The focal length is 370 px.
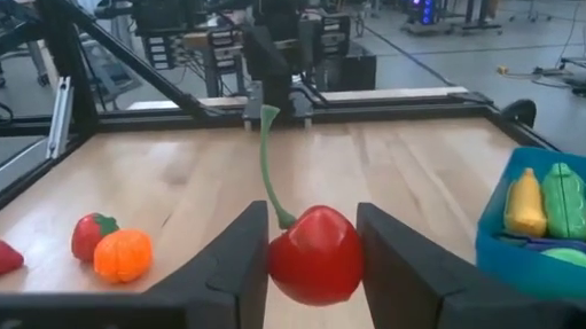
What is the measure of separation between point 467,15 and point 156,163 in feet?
18.13

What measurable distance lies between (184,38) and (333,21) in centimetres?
170.2

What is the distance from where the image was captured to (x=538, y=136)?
548 mm

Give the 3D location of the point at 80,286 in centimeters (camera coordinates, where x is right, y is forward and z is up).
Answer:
(-20.0, 34.0, -11.4)

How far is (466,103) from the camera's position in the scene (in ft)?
2.27

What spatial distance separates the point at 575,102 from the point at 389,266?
13.360 ft

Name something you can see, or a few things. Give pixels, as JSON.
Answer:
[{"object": "long green stem", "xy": [266, 169]}]

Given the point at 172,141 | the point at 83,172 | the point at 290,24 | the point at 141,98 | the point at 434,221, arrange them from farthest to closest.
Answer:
the point at 141,98 > the point at 172,141 > the point at 83,172 > the point at 290,24 > the point at 434,221

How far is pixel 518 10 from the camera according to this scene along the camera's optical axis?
5.08 metres

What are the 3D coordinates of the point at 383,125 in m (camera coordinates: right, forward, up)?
(0.161, 0.674, 0.070)

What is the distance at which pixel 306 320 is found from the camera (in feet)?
0.98

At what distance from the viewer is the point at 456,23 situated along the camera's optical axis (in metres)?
5.13

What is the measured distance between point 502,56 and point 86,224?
484.4cm

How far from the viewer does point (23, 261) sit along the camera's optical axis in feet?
1.22

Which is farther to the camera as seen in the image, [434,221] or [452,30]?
[452,30]

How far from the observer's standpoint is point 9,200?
49.1 cm

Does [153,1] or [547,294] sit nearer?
[547,294]

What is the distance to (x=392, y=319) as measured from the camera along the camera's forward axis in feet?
0.27
